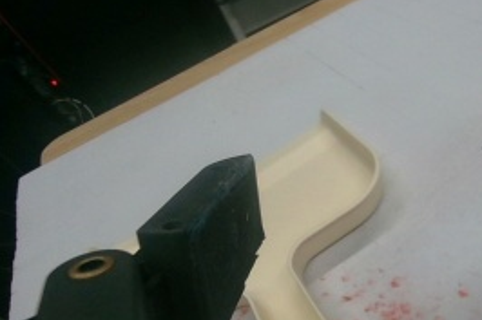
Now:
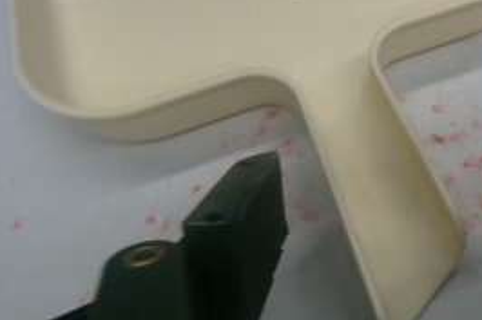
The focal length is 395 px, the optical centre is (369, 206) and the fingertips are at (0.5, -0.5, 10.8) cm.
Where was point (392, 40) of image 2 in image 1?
[303, 249]
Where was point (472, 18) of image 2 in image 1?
[355, 217]
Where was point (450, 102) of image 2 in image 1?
[352, 272]
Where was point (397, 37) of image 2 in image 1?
[306, 245]
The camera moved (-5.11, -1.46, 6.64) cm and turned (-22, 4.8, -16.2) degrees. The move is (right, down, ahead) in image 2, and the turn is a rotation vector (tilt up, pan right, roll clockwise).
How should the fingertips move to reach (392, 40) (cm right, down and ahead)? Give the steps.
Same point in image 1: (303, 249)
Lens distortion: small
Corrected for the turn = (303, 249) rotated by (22, -4.8, 16.2) degrees = (277, 69)
Disparity in x = 277 - 392 = -115 px
Pixels from centre = 277 - 369 = -92 px
Depth = (focal length * move right - pixels from centre * move ahead) / disparity = (395 * (-5.11) - (-92) * 6.64) / (-115) = (-2018.45 - (-610.88)) / (-115) = -1407.57 / (-115) = 12.2 cm
Right of the camera = (x - centre x) * depth / focal length = (392 - 369) * 12.2 / 395 = 0.7 cm
Down from the camera = (y - centre y) * depth / focal length = (40 - 206) * 12.2 / 395 = -5.1 cm
From the fingertips = (right, down, depth) - fingertips = (0.7, -5.1, 12.2) - (0.5, -0.5, 10.8) = (0.2, -4.6, 1.4) cm
Between the fingers? no
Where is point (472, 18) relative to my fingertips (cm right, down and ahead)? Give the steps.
Same point in image 1: (355, 217)
Lens distortion: small
Corrected for the turn = (355, 217) rotated by (22, -4.8, 16.2) degrees = (340, 51)
Disparity in x = 340 - 472 = -132 px
Pixels from centre = 340 - 369 = -29 px
Depth = (focal length * move right - pixels from centre * move ahead) / disparity = (395 * (-5.11) - (-29) * 6.64) / (-132) = (-2018.45 - (-192.56)) / (-132) = -1825.89 / (-132) = 13.8 cm
Right of the camera = (x - centre x) * depth / focal length = (472 - 369) * 13.8 / 395 = 3.6 cm
Down from the camera = (y - centre y) * depth / focal length = (18 - 206) * 13.8 / 395 = -6.6 cm
From the fingertips = (right, down, depth) - fingertips = (3.6, -6.6, 13.8) - (0.5, -0.5, 10.8) = (3.1, -6.1, 3.0) cm
Between the fingers? no
